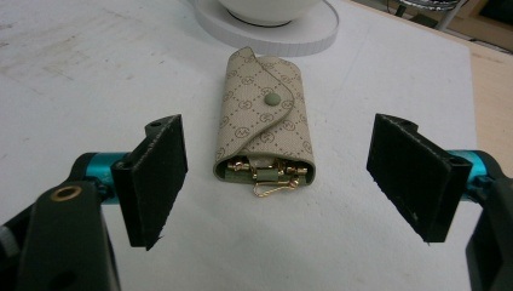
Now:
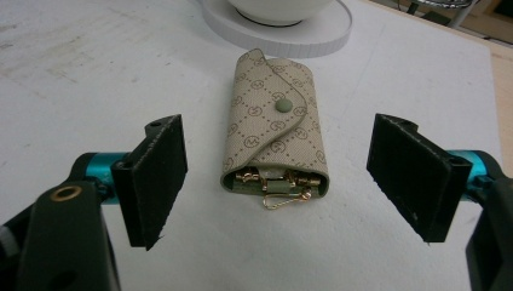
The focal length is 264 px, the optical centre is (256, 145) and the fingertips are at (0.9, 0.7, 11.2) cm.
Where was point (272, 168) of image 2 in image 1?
[262, 157]
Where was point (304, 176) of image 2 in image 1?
[292, 165]
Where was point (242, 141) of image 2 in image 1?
[233, 132]
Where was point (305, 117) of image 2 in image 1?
[292, 110]
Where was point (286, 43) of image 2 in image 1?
[275, 42]
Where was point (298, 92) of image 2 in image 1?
[286, 87]
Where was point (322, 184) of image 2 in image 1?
[309, 173]
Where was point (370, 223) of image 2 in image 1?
[354, 209]
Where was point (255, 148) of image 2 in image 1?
[246, 138]
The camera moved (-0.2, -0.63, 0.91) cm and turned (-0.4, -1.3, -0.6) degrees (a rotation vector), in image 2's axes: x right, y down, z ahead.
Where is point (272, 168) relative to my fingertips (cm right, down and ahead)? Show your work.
Same point in image 1: (262, 157)
Lens distortion: small
With the camera's turn undone = (262, 157) rotated by (0.4, 1.3, 0.6) degrees = (268, 155)
Parallax in y = 155 - 168 = -13 px
Pixels from centre = 155 - 145 = 10 px
Depth = (focal length × move down - pixels from centre × move ahead) / parallax = (264 × (-0.63) - 10 × 0.91) / (-13) = (-166.32 - 9.1) / (-13) = -175.42 / (-13) = 13.5 cm
Right of the camera = (x - centre x) × depth / focal length = (272 - 256) × 13.5 / 264 = 0.8 cm
Down from the camera = (y - centre y) × depth / focal length = (168 - 145) × 13.5 / 264 = 1.2 cm
From the fingertips = (right, down, depth) - fingertips = (0.8, 1.2, 13.5) - (0.9, 0.7, 11.2) = (-0.1, 0.5, 2.3) cm
If I closed now, would that point be between the fingertips? no
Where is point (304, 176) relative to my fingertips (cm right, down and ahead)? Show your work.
Same point in image 1: (292, 165)
Lens distortion: small
With the camera's turn undone = (292, 165) rotated by (0.4, 1.3, 0.6) degrees = (298, 164)
Parallax in y = 164 - 176 = -12 px
Pixels from centre = 164 - 145 = 19 px
Depth = (focal length × move down - pixels from centre × move ahead) / parallax = (264 × (-0.63) - 19 × 0.91) / (-12) = (-166.32 - 17.29) / (-12) = -183.61 / (-12) = 15.3 cm
Right of the camera = (x - centre x) × depth / focal length = (304 - 256) × 15.3 / 264 = 2.8 cm
Down from the camera = (y - centre y) × depth / focal length = (176 - 145) × 15.3 / 264 = 1.8 cm
From the fingertips = (right, down, depth) - fingertips = (2.8, 1.8, 15.3) - (0.9, 0.7, 11.2) = (1.9, 1.1, 4.1) cm
If I closed now, would that point be between the fingertips? no
